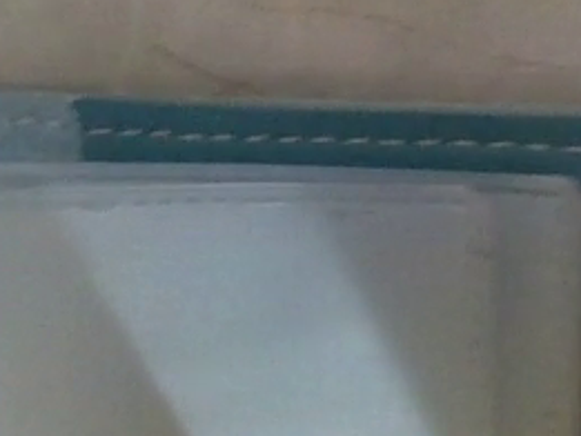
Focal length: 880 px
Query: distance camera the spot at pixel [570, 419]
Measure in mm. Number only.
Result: 84
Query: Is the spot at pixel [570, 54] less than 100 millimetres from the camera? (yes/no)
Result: yes
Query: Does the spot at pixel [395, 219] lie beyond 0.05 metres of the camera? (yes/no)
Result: yes
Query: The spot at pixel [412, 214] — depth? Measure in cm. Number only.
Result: 8.1
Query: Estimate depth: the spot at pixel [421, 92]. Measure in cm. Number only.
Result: 7.9
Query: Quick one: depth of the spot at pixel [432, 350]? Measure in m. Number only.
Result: 0.085
